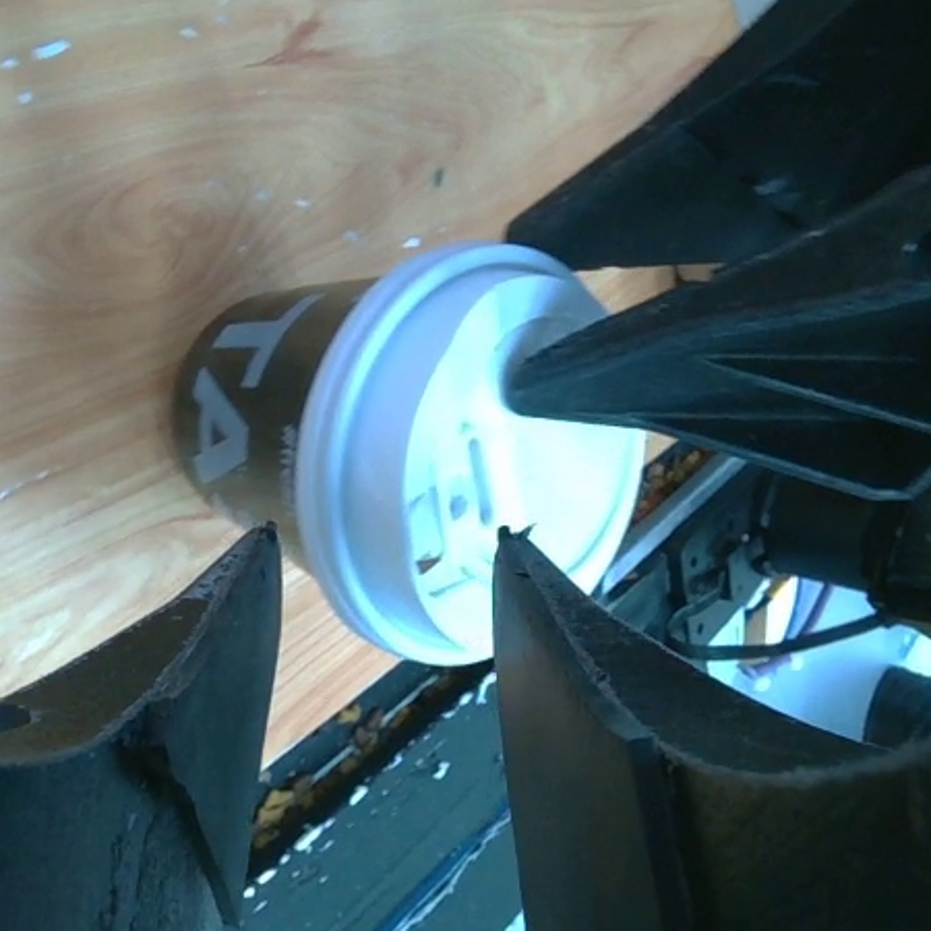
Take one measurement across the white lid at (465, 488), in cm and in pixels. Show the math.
Physical span ≈ 8.3 cm
Edge pixels: (443, 662), (498, 244)
Apparent span = √((498 − 443)² + (662 − 244)²) = 422 px
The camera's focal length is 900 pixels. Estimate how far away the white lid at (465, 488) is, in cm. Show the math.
Depth = focal length × physical span ÷ apparent span = 900 × 8.3 ÷ 422 = 17.7 cm
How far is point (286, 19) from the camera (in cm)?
25.0
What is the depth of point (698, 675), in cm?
8.9
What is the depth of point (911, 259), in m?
0.129
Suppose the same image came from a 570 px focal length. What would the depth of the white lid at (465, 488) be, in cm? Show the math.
Depth = focal length × physical span ÷ apparent span = 570 × 8.3 ÷ 422 = 11.2 cm
